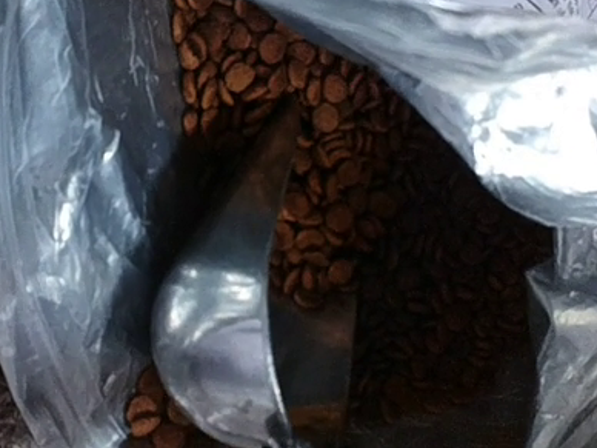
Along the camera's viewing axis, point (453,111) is 0.069 meters out.
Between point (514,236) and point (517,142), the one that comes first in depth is point (517,142).
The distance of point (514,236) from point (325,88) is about 0.083 meters.
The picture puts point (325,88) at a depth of 0.139 meters.
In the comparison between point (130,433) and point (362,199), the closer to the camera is point (130,433).
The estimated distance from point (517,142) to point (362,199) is 0.083 meters.
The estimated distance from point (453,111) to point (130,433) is 0.109 meters.
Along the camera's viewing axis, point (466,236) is 0.166 meters out.
